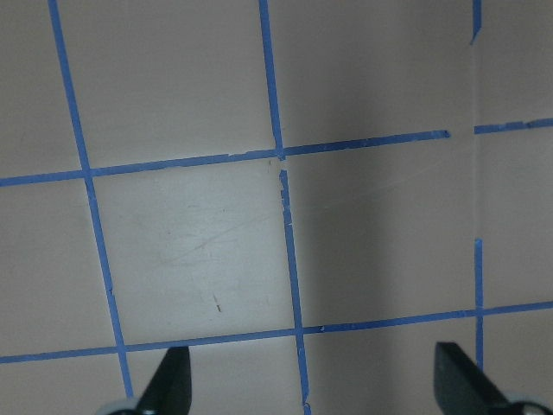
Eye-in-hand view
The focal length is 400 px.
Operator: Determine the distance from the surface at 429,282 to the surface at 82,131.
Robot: roughly 0.474 metres
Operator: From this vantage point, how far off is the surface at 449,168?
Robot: roughly 0.493 metres
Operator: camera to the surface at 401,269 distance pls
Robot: roughly 0.519 metres
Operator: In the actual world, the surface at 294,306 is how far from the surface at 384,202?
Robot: roughly 0.179 metres
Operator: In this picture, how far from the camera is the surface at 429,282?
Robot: roughly 0.522 metres
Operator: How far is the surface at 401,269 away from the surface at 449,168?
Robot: roughly 0.141 metres
